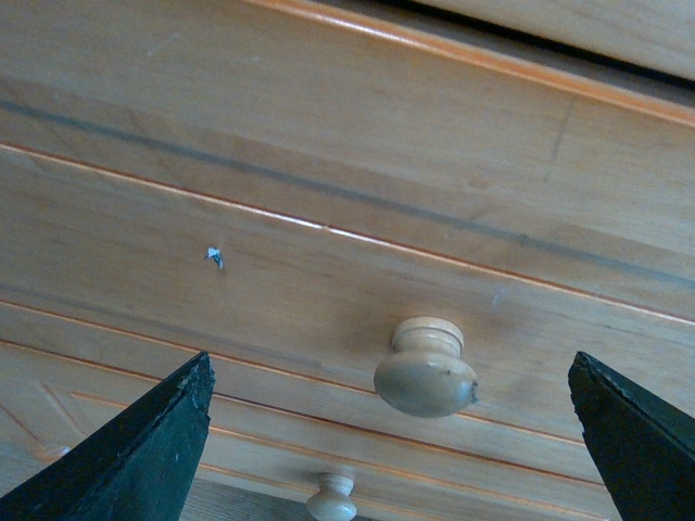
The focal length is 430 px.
* **the knob at pixel (x=426, y=380) lateral offset:** Right 0.4 inches.
